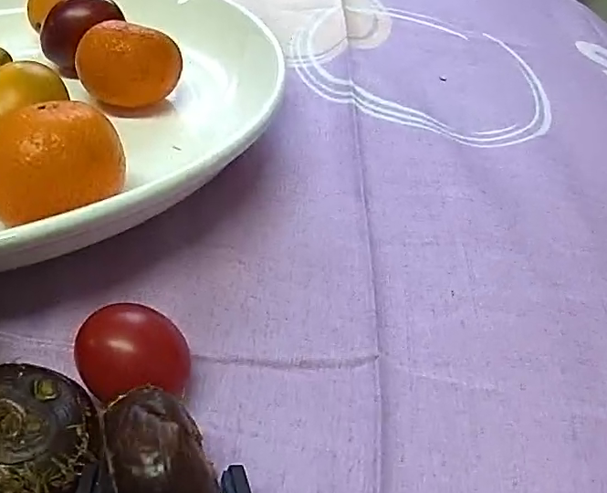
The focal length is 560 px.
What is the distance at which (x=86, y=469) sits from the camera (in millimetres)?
101

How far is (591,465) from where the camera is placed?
147 millimetres

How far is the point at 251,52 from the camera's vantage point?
24.2 cm

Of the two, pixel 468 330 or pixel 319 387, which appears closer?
pixel 319 387

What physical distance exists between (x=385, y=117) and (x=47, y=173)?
15.9cm

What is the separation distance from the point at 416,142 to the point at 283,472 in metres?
0.16

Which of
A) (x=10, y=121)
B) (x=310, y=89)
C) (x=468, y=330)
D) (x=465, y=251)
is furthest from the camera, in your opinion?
(x=310, y=89)

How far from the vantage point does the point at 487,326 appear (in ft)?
0.58

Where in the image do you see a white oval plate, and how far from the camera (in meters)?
(217, 85), 0.242 meters

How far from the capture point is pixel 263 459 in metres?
0.14

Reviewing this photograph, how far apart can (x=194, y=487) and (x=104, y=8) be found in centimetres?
21.9

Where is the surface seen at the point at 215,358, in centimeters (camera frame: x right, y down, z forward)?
(-2.5, 3.2, 15.6)

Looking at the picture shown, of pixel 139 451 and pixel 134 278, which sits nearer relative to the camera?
pixel 139 451

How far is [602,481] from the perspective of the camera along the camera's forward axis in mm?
143

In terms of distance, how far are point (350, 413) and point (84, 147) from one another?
0.11 metres

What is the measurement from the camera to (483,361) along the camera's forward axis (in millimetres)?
168

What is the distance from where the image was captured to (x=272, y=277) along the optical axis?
0.592ft

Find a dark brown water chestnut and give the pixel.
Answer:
[158, 464]

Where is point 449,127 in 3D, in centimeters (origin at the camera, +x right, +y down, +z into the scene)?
(7.1, -5.7, 25.8)
